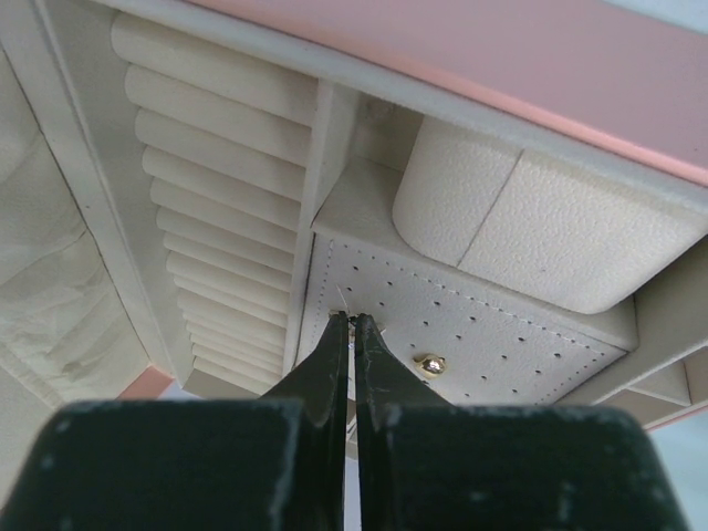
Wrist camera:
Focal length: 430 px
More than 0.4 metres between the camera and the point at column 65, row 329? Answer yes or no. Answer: no
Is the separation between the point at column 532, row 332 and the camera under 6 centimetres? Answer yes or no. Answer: no
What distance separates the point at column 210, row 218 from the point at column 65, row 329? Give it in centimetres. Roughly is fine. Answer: 8
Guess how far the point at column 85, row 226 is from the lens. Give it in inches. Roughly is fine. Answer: 6
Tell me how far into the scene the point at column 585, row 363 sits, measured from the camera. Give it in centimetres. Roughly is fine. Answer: 13
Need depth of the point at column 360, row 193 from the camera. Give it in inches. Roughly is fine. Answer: 5
